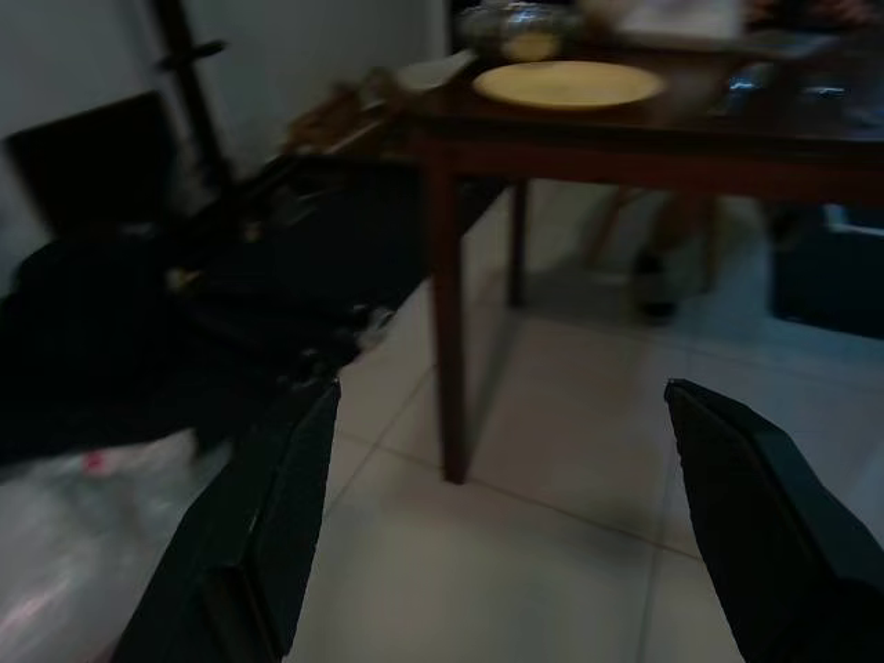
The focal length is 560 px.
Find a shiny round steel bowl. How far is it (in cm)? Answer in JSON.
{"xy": [511, 31], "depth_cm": 75.2}
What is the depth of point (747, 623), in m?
0.078
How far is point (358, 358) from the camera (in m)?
1.287
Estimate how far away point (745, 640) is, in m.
0.079
